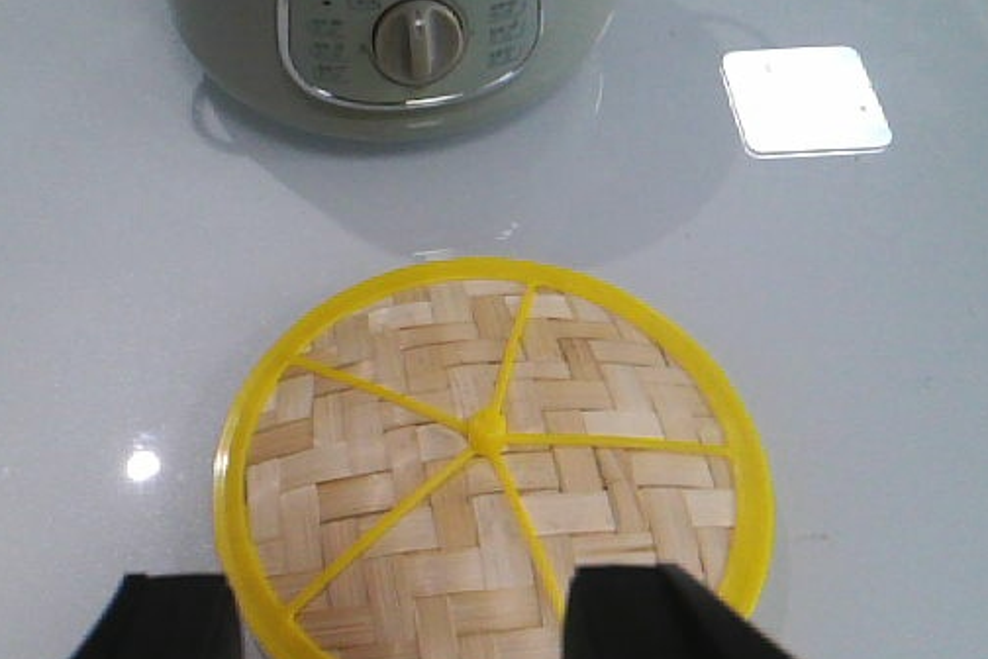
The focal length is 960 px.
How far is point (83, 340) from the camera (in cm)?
46.0
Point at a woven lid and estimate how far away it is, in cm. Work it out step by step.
Position in the image: (473, 430)
Edges: (275, 658), (688, 340)
Span in pixels = sqrt((688 - 275)**2 + (658 - 340)**2) = 521 px
Real span ~ 22.0 cm
Depth = focal length * real span / span in pixels = 960 * 22.0 / 521 = 40.5 cm
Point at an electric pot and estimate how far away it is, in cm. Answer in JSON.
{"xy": [347, 34], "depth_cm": 43.3}
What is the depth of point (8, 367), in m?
0.452
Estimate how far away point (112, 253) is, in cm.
48.8
